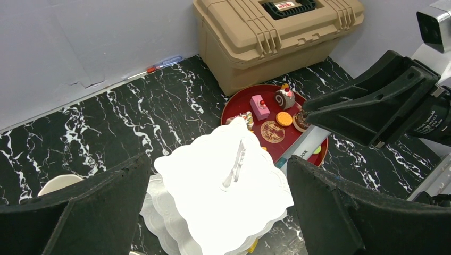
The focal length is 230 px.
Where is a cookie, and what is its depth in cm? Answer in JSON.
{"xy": [284, 119], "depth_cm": 66.2}
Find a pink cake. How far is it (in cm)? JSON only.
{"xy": [259, 106], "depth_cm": 64.5}
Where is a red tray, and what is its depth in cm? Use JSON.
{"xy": [277, 136], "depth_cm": 64.8}
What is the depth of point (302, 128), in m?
0.650
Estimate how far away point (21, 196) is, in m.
0.501
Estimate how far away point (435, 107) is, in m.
0.249
